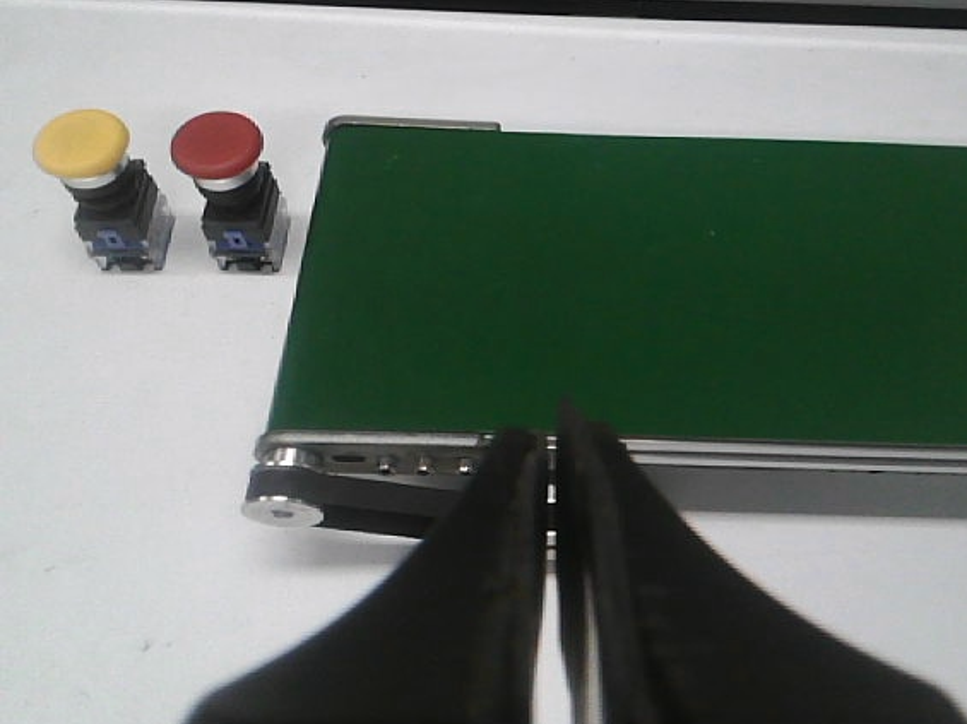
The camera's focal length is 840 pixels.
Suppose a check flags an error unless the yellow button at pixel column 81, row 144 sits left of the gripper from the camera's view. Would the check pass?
yes
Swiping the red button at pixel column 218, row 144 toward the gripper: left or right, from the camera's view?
right
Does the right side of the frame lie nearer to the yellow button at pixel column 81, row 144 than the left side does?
no
